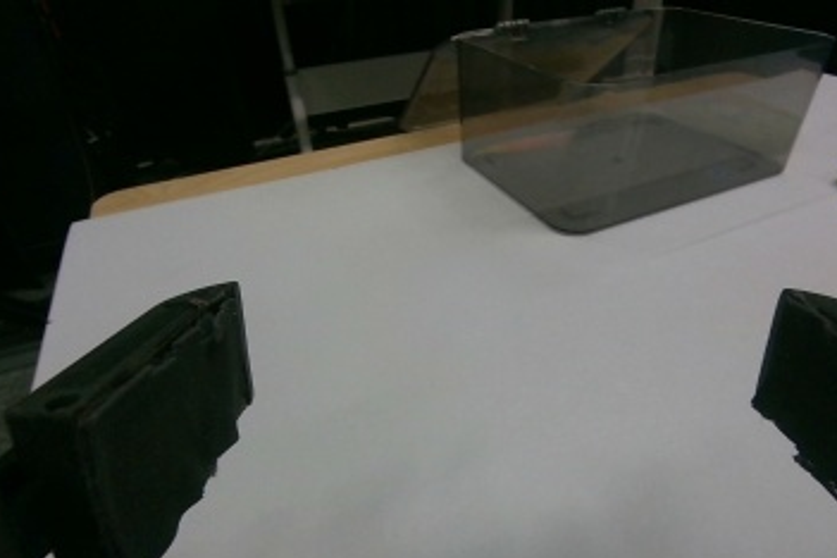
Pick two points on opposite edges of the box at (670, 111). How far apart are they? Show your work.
Actual size ≈ 25.8 cm
Edge pixels: (463, 141), (815, 91)
Size in the image = √((815 − 463)² + (141 − 91)²) = 356 px
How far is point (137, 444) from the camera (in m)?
0.059
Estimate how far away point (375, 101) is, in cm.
171.8
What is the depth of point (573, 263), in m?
0.315
